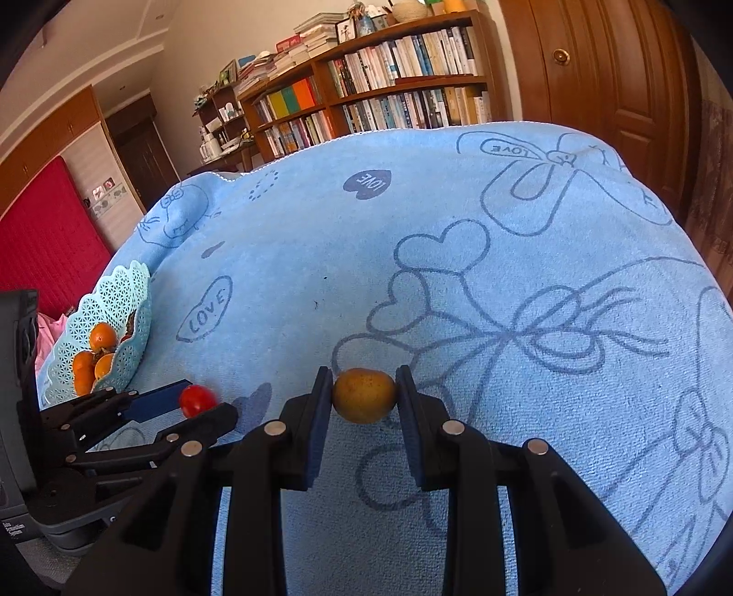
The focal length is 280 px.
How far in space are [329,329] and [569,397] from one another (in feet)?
0.49

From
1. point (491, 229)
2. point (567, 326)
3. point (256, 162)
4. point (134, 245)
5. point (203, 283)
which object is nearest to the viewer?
point (567, 326)

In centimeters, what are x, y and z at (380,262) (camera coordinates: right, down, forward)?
(1.3, -3.0, 21.6)

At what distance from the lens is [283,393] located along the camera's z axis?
16.1cm

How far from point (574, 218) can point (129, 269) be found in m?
0.49

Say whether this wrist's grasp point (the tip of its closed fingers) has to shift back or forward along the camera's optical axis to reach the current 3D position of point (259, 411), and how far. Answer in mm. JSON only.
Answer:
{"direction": "forward", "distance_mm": 27}

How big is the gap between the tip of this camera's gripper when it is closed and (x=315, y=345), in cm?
6.1

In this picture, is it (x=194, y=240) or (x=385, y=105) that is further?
(x=385, y=105)

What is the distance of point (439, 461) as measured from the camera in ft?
0.21

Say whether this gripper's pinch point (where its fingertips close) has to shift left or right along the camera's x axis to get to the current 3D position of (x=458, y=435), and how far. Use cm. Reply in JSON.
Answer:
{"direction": "right", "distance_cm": 2.6}

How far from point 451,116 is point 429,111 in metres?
0.11

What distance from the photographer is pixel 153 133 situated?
3.58 metres

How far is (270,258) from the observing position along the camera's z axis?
0.27 meters

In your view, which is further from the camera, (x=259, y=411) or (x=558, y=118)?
(x=558, y=118)

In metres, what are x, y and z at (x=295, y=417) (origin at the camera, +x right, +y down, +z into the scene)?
(-0.023, 0.038, 0.085)

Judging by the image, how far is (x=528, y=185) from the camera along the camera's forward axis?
227mm

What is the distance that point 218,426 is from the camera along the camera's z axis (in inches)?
5.31

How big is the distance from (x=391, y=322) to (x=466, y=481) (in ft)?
0.41

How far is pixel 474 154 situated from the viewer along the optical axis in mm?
317

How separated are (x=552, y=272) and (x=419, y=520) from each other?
0.559 ft

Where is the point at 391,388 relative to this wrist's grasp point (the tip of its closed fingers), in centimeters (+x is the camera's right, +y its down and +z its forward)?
(1.0, 0.0, -1.5)

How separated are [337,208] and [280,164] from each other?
239mm

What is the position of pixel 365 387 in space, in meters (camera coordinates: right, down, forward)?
(0.001, 0.035, 0.112)

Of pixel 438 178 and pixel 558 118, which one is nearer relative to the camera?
pixel 438 178

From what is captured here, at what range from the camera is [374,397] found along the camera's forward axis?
0.363 ft

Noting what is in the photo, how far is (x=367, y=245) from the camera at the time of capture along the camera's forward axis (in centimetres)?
23.5

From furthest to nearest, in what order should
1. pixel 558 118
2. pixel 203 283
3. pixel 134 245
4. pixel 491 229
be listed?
1. pixel 558 118
2. pixel 134 245
3. pixel 203 283
4. pixel 491 229
